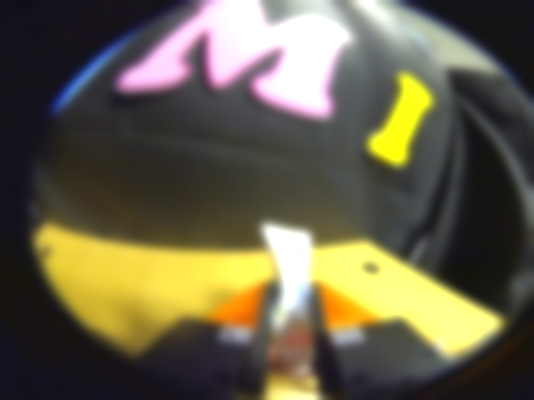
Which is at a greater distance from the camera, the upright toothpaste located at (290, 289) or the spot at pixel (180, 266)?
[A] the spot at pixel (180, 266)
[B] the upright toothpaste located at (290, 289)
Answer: [A] the spot at pixel (180, 266)
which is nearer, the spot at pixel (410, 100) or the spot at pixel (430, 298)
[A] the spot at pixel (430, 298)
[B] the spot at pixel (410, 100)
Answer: [A] the spot at pixel (430, 298)
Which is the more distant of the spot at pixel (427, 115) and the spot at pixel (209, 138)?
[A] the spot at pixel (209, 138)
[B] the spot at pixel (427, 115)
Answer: [B] the spot at pixel (427, 115)
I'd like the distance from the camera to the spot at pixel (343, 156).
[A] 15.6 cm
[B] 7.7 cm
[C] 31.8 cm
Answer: [C] 31.8 cm
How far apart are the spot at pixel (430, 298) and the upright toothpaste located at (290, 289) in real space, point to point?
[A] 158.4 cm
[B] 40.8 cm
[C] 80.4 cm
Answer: [B] 40.8 cm
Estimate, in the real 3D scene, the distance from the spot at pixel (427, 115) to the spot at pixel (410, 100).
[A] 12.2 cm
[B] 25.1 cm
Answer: [A] 12.2 cm
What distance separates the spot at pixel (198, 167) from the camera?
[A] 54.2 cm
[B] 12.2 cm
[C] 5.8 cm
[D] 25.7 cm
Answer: [D] 25.7 cm
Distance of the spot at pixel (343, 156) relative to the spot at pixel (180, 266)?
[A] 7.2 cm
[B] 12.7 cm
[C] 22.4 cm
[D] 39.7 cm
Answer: [D] 39.7 cm
